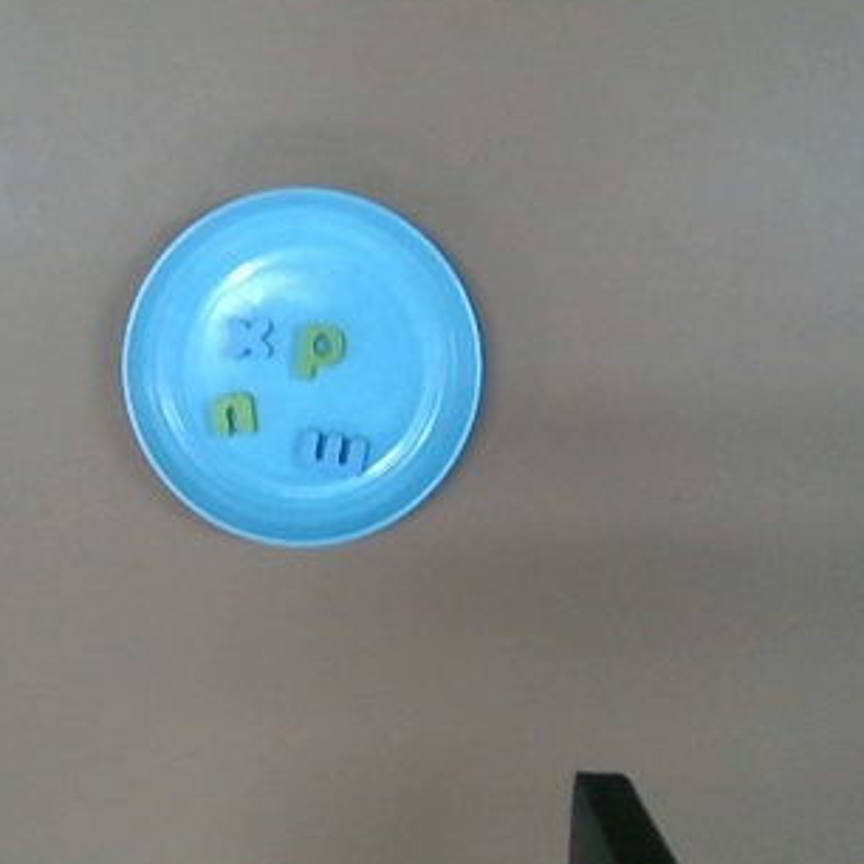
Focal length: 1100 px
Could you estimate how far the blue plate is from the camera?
62.8 cm.

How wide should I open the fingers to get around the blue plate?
20.2 cm.

